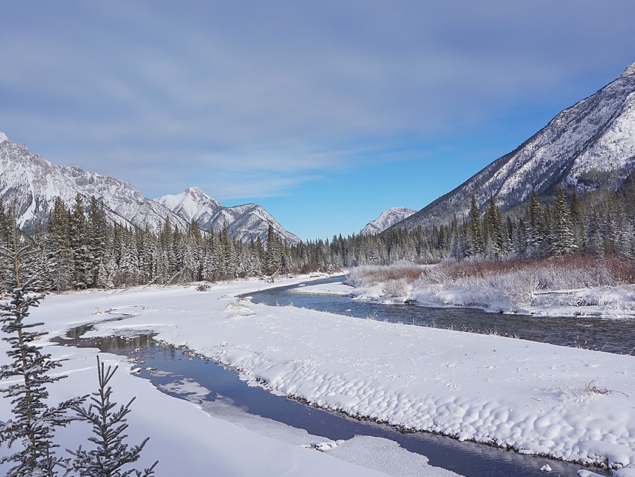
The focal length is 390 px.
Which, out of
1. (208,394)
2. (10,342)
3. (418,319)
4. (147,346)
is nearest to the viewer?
(10,342)

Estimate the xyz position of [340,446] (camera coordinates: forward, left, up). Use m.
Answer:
(10.06, -0.60, -5.42)

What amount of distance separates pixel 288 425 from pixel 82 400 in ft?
26.4

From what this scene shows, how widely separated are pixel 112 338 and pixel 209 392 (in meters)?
14.5

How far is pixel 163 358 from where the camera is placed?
20546 millimetres

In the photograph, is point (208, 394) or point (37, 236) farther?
point (37, 236)

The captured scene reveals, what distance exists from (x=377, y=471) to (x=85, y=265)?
65784 millimetres

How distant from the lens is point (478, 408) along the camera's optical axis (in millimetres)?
11203

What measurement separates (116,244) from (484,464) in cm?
7682

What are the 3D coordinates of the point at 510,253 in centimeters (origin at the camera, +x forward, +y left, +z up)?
(7834, -3868, -310)

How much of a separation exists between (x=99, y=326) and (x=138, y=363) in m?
14.1

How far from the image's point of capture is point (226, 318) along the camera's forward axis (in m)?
29.7

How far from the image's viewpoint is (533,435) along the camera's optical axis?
9.76 meters

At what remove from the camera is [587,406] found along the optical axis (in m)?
10.1

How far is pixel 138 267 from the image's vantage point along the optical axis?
77297 millimetres

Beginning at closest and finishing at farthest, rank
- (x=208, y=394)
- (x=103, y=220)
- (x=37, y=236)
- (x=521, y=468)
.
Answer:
1. (x=521, y=468)
2. (x=208, y=394)
3. (x=37, y=236)
4. (x=103, y=220)

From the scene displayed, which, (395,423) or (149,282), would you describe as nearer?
(395,423)

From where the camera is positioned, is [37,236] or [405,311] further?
[37,236]

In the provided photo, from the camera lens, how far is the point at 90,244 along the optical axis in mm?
63149

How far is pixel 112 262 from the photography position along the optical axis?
66.0m

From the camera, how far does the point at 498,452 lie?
9660mm

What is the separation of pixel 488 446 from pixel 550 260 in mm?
41975

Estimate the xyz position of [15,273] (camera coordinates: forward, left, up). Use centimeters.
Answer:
(505, 403, -46)
